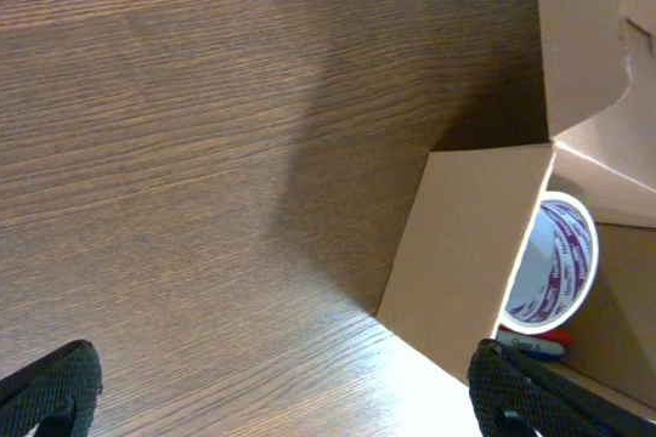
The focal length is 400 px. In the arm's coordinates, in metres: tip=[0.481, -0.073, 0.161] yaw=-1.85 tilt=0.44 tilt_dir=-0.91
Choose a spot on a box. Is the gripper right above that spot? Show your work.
Box: at (608, 162)
Where the gripper would land: (217, 244)
Offset right in the image ≈ 0.210 m
Offset up in the image ≈ 0.056 m
Image right, in the arm's axes = (cos(yaw), sin(yaw)) = (cos(-1.85), sin(-1.85)) = (-0.276, -0.961)
Image up, in the arm's axes = (-sin(yaw), cos(yaw)) = (0.961, -0.276)
Move = offset right · image right + offset up · image up = 0.210 · (-0.276, -0.961) + 0.056 · (0.961, -0.276) = (-0.004, -0.217) m
Target = tip + move = (0.481, -0.073) + (-0.004, -0.217) = (0.477, -0.290) m
Distance to move = √((-0.004)² + (-0.217)²) = 0.217 m
Lined up (within 0.02 m)? 0.217 ≥ 0.02, so no
